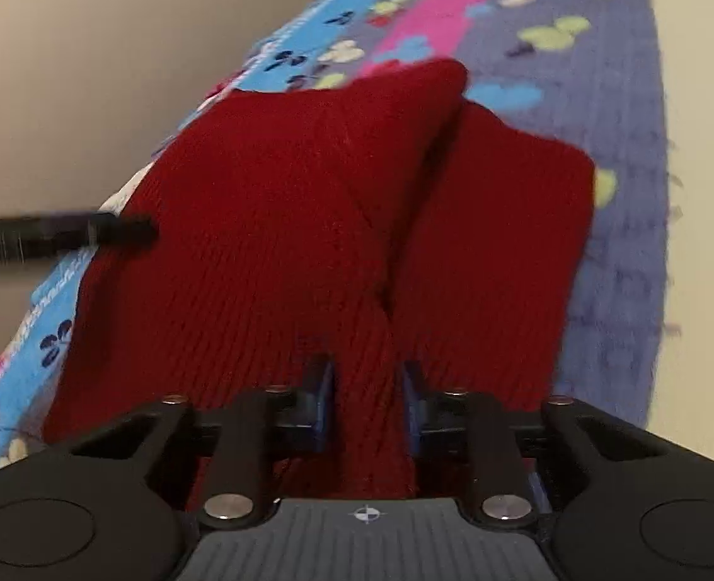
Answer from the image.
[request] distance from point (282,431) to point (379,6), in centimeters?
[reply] ~69.6 centimeters
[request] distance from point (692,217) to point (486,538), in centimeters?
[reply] ~23.5 centimeters
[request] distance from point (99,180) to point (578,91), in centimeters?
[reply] ~134.8 centimeters
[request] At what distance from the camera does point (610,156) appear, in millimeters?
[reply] Estimated at 260 millimeters.
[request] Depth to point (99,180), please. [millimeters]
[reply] The depth is 1252 millimeters.
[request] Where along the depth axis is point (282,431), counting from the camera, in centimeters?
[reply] I'd estimate 9.4 centimeters.
